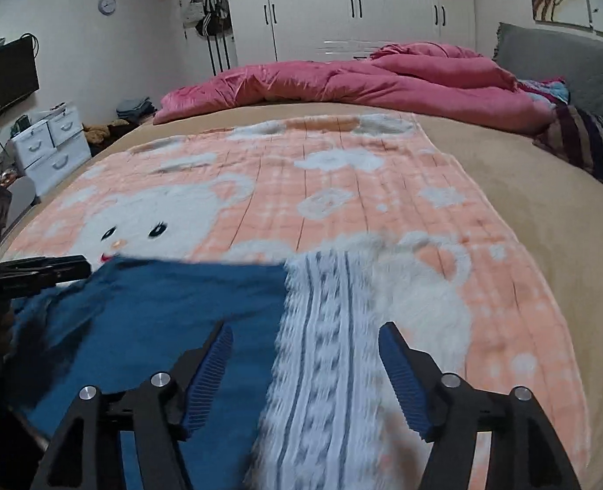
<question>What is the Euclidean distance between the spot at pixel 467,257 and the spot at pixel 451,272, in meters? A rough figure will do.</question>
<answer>approximately 0.03 meters</answer>
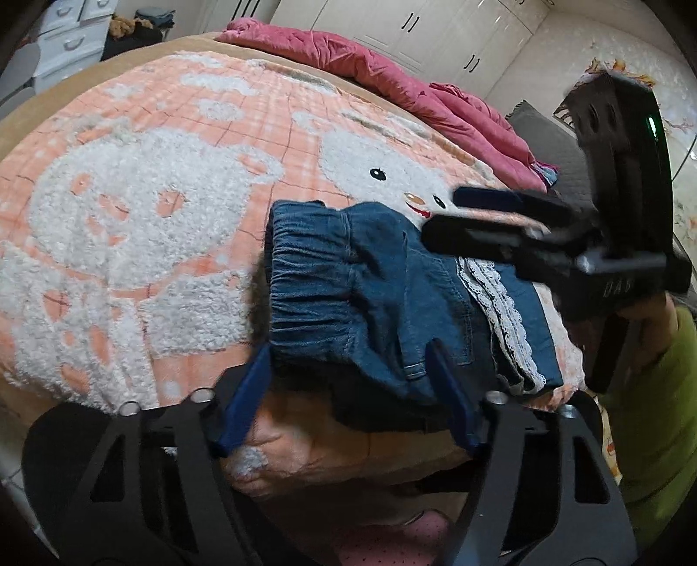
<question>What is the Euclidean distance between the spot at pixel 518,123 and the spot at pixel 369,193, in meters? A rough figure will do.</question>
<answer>approximately 2.27 meters</answer>
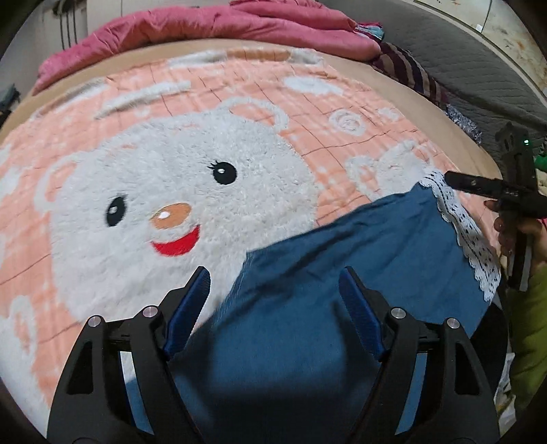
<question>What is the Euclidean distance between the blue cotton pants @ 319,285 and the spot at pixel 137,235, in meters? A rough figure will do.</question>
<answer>approximately 0.15 meters</answer>
